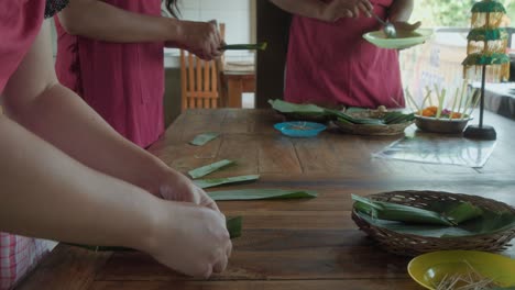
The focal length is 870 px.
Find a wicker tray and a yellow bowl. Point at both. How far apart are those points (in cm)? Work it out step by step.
Wicker tray: at (371, 127), depth: about 264.1 cm
Yellow bowl: at (398, 41), depth: about 295.1 cm
Offset across the image: about 33.1 cm
Depth offset = 295.1 - 264.1 = 31.0 cm
Straight-line distance = sqrt(offset across the image^2 + depth offset^2) = sqrt(33.1^2 + 31.0^2) = 45.3 cm
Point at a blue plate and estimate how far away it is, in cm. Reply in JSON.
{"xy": [299, 129], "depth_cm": 270.0}
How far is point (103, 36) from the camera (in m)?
2.506
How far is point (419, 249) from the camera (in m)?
1.678
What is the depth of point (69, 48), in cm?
258.6
